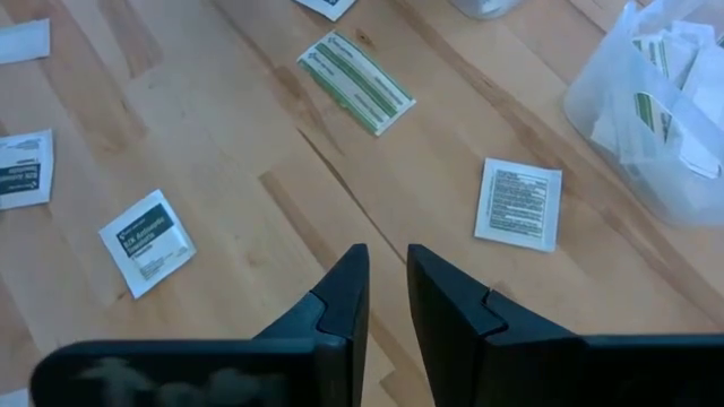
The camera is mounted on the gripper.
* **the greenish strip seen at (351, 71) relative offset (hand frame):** left: 2cm, up: 5cm, forward: 19cm
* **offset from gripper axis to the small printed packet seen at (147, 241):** left: 15cm, down: 6cm
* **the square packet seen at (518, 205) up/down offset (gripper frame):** down: 3cm
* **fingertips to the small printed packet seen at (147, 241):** 21cm
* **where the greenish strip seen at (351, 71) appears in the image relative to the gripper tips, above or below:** above
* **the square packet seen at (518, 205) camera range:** 24cm
